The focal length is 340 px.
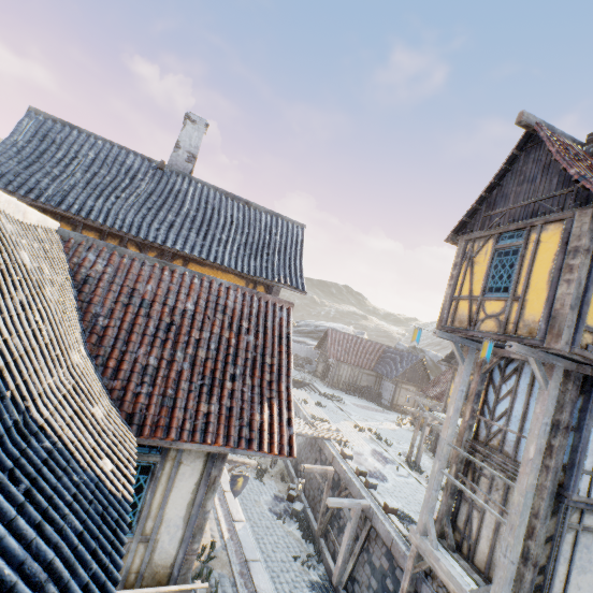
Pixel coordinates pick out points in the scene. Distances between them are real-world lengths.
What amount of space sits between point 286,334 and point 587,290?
6.55 metres

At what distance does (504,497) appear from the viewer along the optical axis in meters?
8.82

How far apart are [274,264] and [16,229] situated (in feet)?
28.2

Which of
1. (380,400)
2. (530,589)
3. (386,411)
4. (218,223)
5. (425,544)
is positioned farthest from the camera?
(380,400)

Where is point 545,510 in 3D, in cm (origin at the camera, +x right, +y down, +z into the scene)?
(557, 479, 755)

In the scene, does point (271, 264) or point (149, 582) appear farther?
point (271, 264)

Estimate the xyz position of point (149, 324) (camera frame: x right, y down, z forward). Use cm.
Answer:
(-296, 58, 708)

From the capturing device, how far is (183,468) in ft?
21.5

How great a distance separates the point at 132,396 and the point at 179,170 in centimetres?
980

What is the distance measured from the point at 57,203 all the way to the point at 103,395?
6881 mm

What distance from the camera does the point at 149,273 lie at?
781cm

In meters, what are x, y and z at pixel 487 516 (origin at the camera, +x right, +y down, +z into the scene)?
(5.15, 5.93, 9.17)

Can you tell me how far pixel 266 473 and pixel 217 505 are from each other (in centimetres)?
1123

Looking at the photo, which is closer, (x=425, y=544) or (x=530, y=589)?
(x=530, y=589)

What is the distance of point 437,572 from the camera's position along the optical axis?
9.00 meters

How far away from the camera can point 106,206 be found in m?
10.6

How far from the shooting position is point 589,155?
29.5ft

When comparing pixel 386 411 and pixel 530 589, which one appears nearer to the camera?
pixel 530 589

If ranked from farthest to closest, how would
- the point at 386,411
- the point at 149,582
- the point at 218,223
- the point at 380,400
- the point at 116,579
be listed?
the point at 380,400
the point at 386,411
the point at 218,223
the point at 149,582
the point at 116,579

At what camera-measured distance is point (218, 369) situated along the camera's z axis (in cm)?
727

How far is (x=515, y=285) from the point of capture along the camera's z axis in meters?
8.13

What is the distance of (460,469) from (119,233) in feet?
41.2

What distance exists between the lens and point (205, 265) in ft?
38.5
